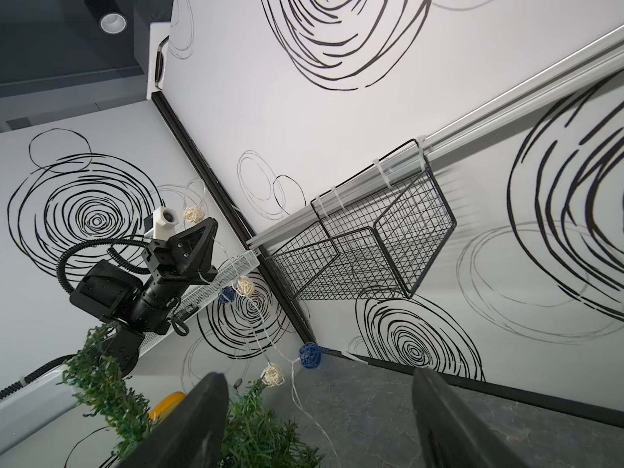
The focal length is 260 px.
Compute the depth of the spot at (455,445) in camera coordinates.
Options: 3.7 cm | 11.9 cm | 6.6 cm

6.6 cm

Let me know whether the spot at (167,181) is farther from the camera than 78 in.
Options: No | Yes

No

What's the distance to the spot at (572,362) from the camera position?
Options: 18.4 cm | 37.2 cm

37.2 cm

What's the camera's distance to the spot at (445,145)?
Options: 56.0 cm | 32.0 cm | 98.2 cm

32.0 cm

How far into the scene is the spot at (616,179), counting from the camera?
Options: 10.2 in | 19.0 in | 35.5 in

10.2 in

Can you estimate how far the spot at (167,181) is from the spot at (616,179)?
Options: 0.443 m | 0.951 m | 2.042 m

0.951 m

